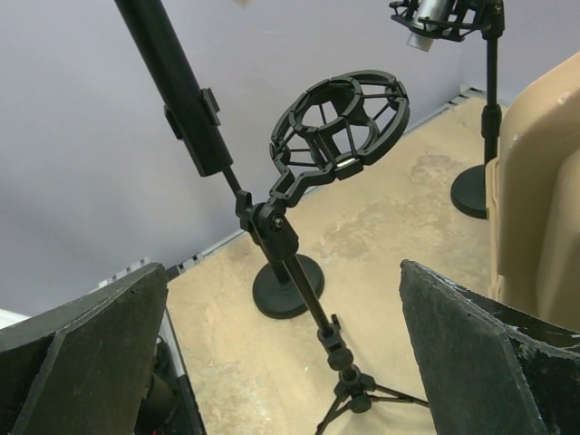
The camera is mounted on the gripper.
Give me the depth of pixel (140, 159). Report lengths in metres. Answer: Around 0.631 metres.
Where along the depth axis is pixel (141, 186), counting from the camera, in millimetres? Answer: Around 654 millimetres.
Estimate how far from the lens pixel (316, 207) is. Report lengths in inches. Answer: Around 27.5 inches.
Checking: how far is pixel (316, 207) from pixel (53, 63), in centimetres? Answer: Around 44.5 centimetres.
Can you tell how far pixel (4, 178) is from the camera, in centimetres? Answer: Around 56.1 centimetres.
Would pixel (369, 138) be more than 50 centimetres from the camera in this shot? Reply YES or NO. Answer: NO.
